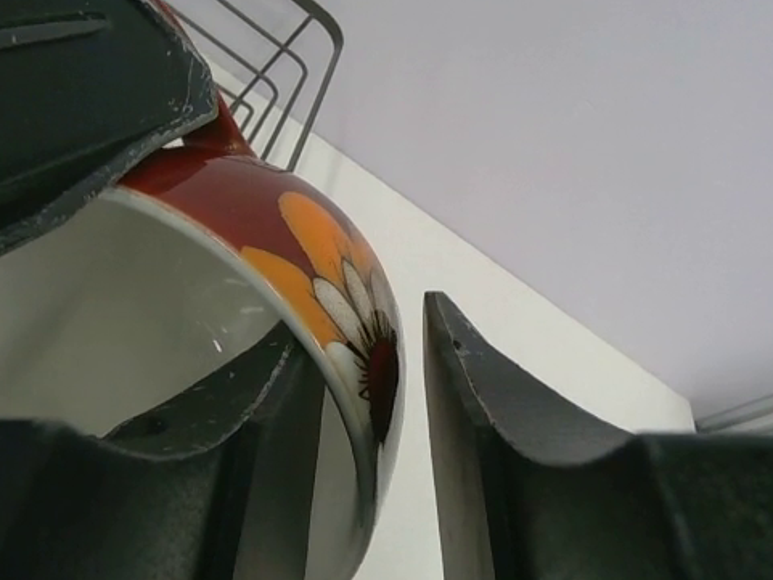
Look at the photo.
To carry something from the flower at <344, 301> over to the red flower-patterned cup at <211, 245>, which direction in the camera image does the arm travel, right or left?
left
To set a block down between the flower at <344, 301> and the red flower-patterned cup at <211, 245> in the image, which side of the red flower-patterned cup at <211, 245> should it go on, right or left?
right
